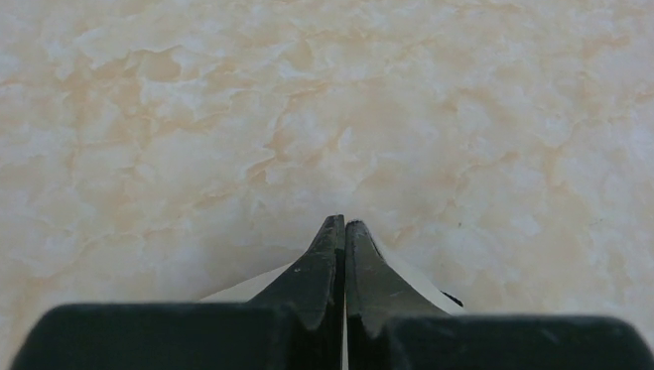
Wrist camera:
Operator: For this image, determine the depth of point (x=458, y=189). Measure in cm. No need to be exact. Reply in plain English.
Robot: The distance between the lens and point (x=458, y=189) is 30 centimeters.
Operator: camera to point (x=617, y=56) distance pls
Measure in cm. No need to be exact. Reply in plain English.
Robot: The depth of point (x=617, y=56) is 35 centimeters.
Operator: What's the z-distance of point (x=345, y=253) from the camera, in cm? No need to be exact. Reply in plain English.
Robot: Relative to the camera, point (x=345, y=253) sits at a depth of 11 centimeters.
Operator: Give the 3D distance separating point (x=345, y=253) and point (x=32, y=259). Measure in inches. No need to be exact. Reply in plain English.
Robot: The estimated distance from point (x=32, y=259) to point (x=345, y=253) is 9 inches.
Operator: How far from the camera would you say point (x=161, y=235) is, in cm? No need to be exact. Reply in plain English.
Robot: Point (x=161, y=235) appears at a camera distance of 27 centimeters.
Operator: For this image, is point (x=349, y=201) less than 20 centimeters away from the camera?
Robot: Nope
